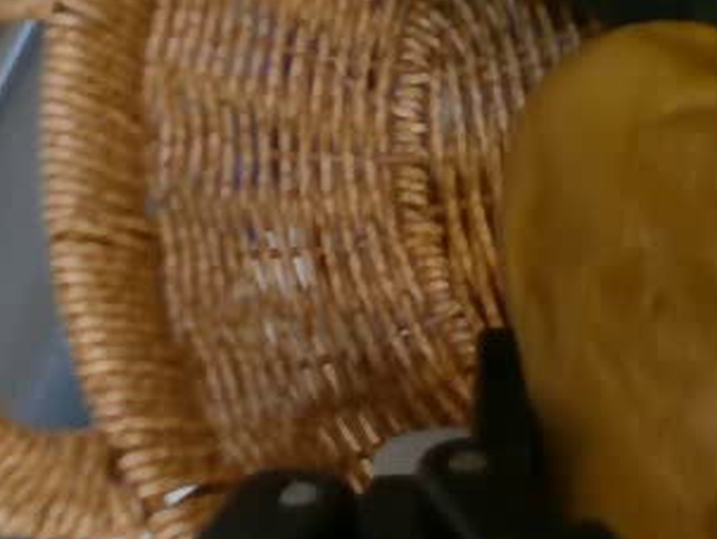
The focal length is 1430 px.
[request] How far away from the viewer does the point at (324, 157) sit, in cm? A rough figure will do.
[reply] 30
[request] Check whether the distance from the camera to the point at (212, 345) is below 10 cm. Return a boolean.
[reply] false
[request] The point at (473, 32) is less than 76 cm from camera, true? Return a boolean.
[reply] true
[request] Estimate how far from the lens the point at (440, 181) is. In cm, please. A rough figure will do.
[reply] 31
[request] Distance of the point at (274, 428) relative to the point at (473, 32), in cm? A rough figure will do.
[reply] 9
